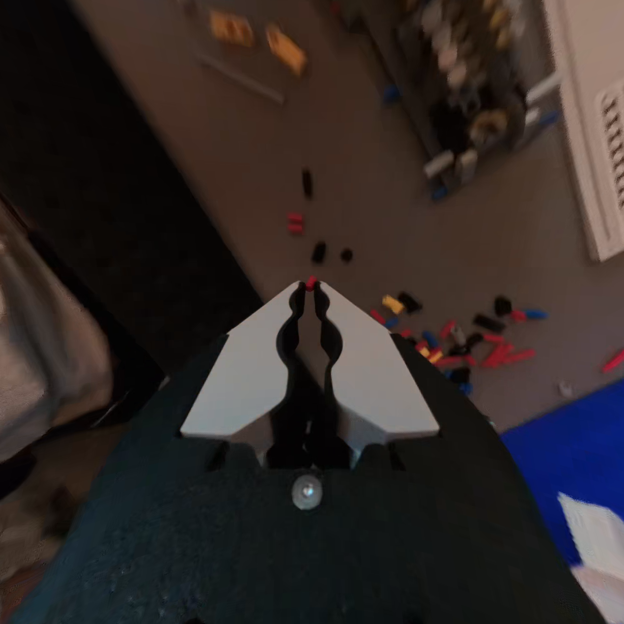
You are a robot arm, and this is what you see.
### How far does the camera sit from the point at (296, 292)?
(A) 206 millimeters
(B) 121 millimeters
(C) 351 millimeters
B

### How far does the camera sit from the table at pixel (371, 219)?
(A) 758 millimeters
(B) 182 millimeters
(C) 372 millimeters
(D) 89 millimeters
B

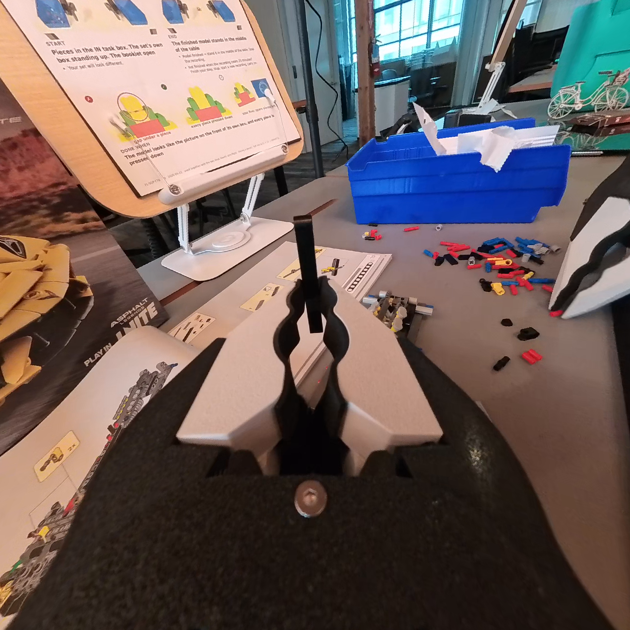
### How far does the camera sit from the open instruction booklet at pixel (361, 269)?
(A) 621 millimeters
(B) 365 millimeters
B

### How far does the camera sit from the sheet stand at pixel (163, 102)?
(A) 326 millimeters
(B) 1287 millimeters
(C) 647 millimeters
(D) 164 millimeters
A

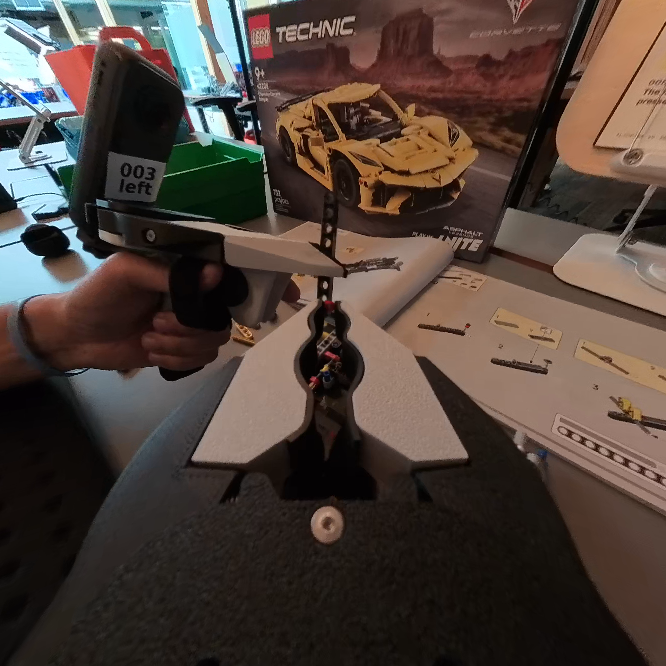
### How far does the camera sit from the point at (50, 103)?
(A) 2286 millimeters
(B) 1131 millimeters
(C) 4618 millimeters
A

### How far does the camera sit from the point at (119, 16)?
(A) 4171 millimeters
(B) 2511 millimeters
A

